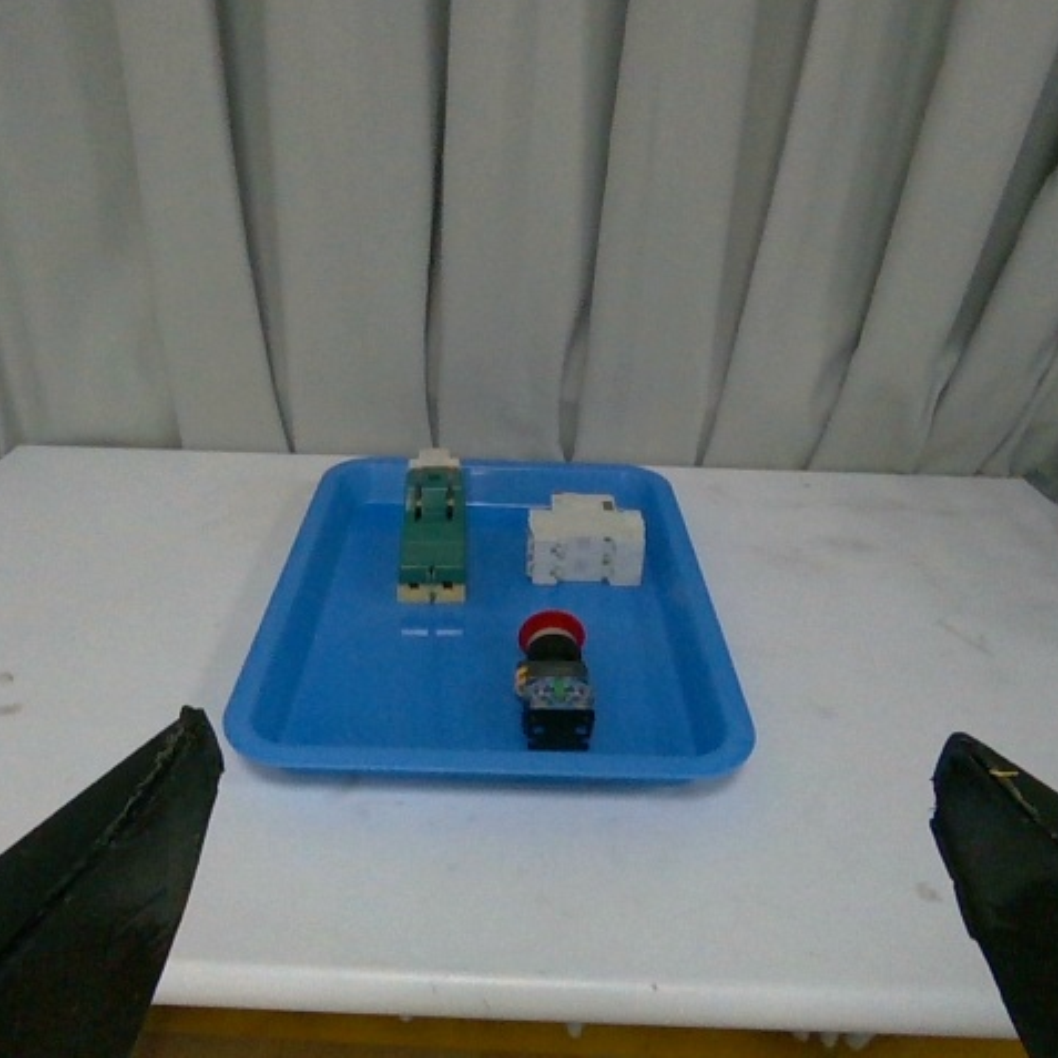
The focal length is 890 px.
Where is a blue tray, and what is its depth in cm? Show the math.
Position in the image: (362, 682)
Edges: (265, 613), (720, 626)
Apparent span = sqrt((720 - 265)^2 + (626 - 613)^2) = 455 px
True span ≈ 26.1 cm
Depth = focal length * true span / apparent span = 890 * 26.1 / 455 = 51.1 cm
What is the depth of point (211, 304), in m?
0.68
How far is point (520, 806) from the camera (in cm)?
43.3
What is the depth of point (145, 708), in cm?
49.3
